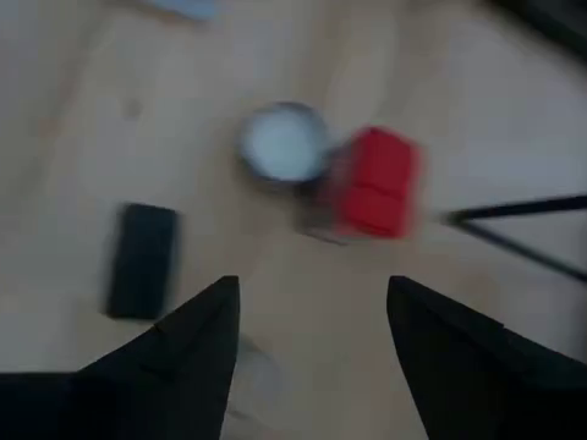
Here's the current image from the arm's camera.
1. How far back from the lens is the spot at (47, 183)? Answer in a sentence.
In camera coordinates, the spot at (47, 183) has a depth of 25.0 cm.
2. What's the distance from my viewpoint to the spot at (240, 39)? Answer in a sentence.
The distance from the camera to the spot at (240, 39) is 30.6 cm.
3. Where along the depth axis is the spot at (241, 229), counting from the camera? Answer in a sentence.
Along the camera's viewing axis, the spot at (241, 229) is 29.1 cm out.
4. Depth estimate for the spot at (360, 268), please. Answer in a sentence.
The picture puts the spot at (360, 268) at a depth of 32.2 cm.
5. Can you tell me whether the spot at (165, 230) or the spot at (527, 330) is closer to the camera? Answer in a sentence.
Comparing how far the spot at (165, 230) and the spot at (527, 330) are from the camera, the nearer is the spot at (165, 230).
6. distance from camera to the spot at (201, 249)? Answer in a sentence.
Along the camera's viewing axis, the spot at (201, 249) is 27.9 cm out.
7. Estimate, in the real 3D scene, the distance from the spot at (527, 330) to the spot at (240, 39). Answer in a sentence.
From the spot at (527, 330) to the spot at (240, 39) it is 36.6 cm.
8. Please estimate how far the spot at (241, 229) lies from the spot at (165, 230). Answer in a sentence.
The real-world distance between the spot at (241, 229) and the spot at (165, 230) is approximately 5.4 cm.
